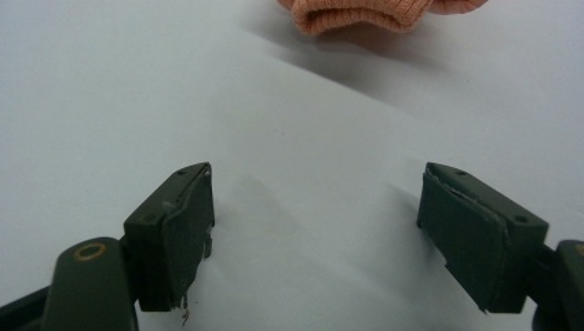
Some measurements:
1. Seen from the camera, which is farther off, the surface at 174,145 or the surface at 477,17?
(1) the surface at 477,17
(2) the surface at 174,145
1
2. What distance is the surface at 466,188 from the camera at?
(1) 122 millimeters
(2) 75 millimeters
2
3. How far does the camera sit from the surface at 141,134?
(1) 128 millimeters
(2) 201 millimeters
1
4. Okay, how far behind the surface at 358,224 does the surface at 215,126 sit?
21 millimeters.
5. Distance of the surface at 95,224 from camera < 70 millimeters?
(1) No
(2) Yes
1
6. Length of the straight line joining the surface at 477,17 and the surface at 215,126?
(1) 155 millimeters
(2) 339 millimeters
1
